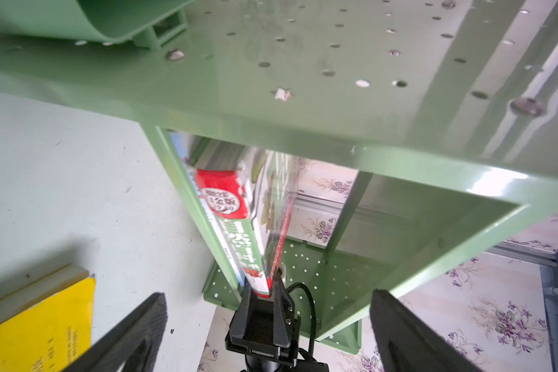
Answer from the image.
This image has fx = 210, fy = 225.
1. Report the depth value at the yellow book. Measure in cm. Roughly is fine.
Approximately 16 cm
2. to reach the yellow book do the jaws go right? Return a boolean.
False
3. Compute the up-down displacement of the yellow book from the gripper's pointing axis in the gripper's own frame. Measure in cm. Roughly is fine.
Down by 9 cm
